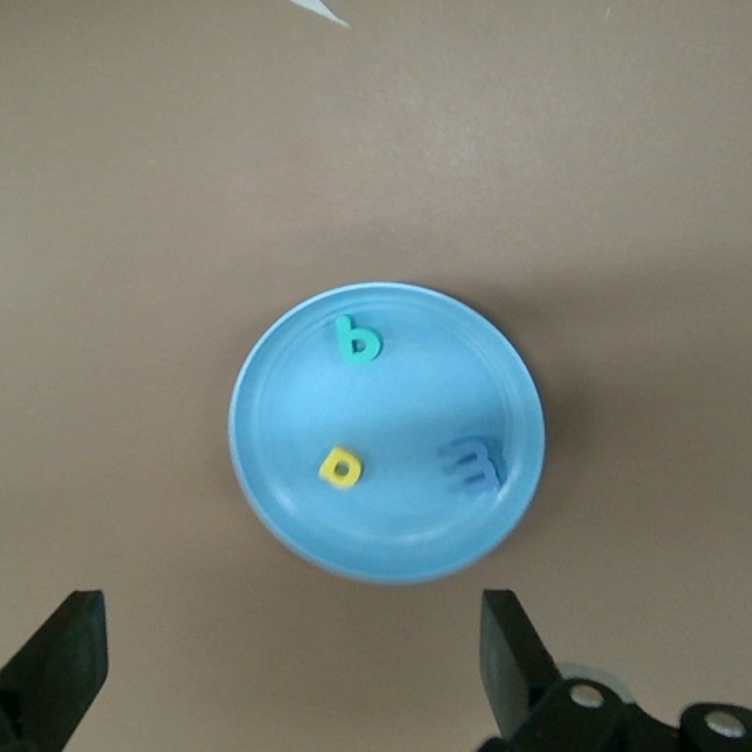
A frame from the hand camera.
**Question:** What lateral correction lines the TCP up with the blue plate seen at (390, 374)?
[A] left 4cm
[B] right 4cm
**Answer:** B

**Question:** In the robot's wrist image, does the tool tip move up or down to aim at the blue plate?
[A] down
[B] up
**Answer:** B

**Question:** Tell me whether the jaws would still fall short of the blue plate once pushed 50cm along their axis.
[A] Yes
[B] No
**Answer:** B

